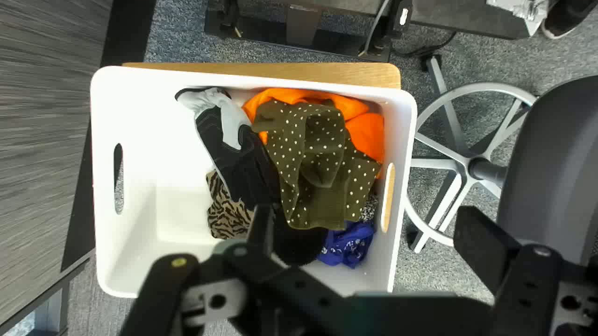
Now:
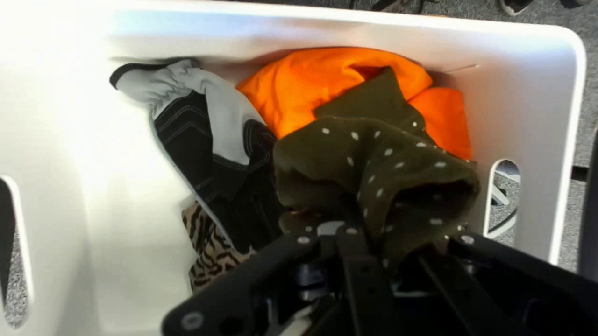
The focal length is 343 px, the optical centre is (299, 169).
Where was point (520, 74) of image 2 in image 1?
[396, 112]
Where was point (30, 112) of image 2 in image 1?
[133, 112]
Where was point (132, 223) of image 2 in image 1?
[180, 178]
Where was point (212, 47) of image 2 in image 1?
[222, 85]
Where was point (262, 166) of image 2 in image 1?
[249, 152]
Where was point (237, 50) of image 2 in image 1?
[236, 86]
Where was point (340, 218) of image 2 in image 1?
moved
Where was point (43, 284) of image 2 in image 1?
[130, 200]
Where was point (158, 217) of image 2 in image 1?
[194, 176]
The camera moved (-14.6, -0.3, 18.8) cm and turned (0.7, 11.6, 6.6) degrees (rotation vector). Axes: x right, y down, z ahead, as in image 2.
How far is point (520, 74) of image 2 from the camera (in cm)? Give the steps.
Match in image 1: (396, 112)
Lens distortion: small
Without the rotation = (396, 112) rotated by (-0.7, -11.6, -6.6) degrees = (318, 112)
Shift in x = 318 - 520 = -202 px
Pixels from centre = 318 - 299 = 19 px
Depth = (focal length * move right - pixels from centre * move ahead) / shift = (343 * (-14.6) - 19 * 18.8) / (-202) = (-5007.8 - 357.2) / (-202) = -5365 / (-202) = 26.6 cm
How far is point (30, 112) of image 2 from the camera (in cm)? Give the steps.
Match in image 1: (133, 112)
Lens distortion: small
Without the rotation = (133, 112) rotated by (-0.7, -11.6, -6.6) degrees = (31, 135)
Shift in y = 135 - 112 = 23 px
Pixels from centre = 135 - 169 = -34 px
Depth = (focal length * move down - pixels from centre * move ahead) / shift = (343 * (-0.3) - (-34) * 18.8) / 23 = (-102.9 - (-639.2)) / 23 = 536.3 / 23 = 23.3 cm
